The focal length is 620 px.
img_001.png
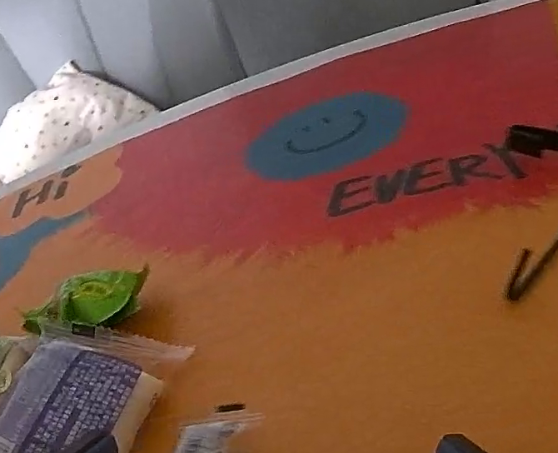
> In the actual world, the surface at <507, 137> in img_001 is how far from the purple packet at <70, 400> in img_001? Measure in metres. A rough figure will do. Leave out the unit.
0.23
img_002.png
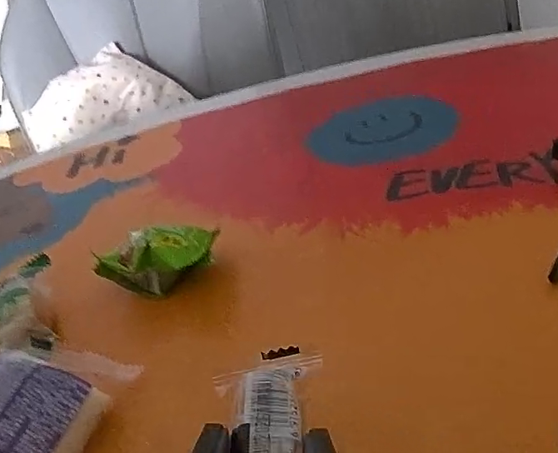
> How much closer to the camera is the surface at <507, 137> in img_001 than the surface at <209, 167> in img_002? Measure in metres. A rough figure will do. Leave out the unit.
0.11
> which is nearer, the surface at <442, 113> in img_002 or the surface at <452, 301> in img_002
surface at <452, 301> in img_002
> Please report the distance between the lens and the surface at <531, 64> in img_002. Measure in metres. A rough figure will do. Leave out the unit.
0.42
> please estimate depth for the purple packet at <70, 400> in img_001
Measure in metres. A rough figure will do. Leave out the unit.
0.18
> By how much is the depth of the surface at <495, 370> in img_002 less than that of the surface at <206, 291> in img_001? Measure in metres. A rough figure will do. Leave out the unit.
0.07
